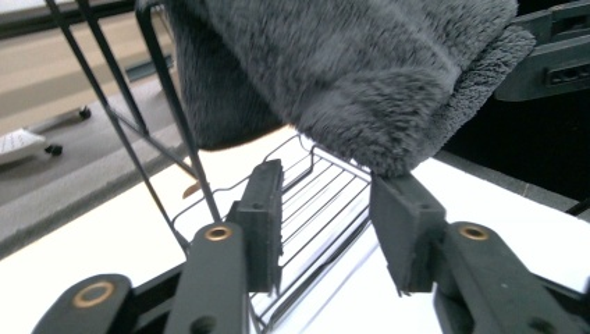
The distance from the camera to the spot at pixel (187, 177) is 44.2cm.
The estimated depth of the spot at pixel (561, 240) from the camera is 32.3cm.
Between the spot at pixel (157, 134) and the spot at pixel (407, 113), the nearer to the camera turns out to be the spot at pixel (407, 113).
